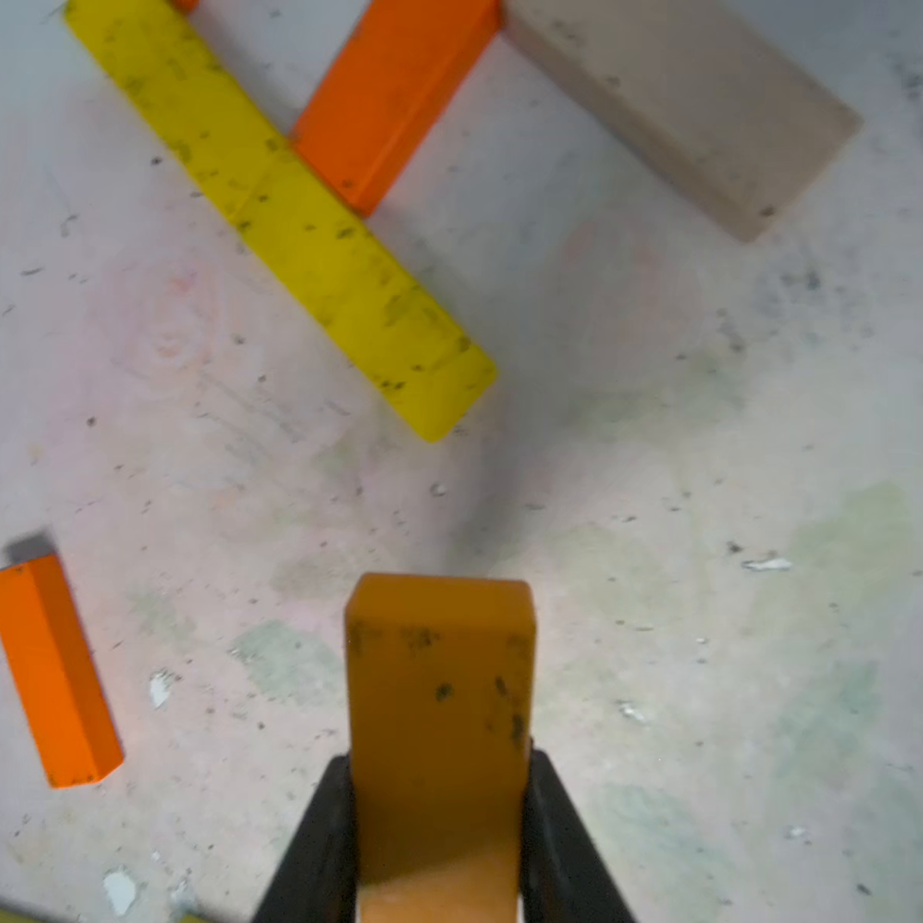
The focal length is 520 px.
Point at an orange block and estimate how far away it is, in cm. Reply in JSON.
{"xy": [413, 49], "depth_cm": 14.3}
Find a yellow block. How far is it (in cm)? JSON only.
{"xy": [315, 244], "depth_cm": 15.8}
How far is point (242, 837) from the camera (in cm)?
21.6
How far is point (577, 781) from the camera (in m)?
0.171
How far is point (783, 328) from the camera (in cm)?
13.8
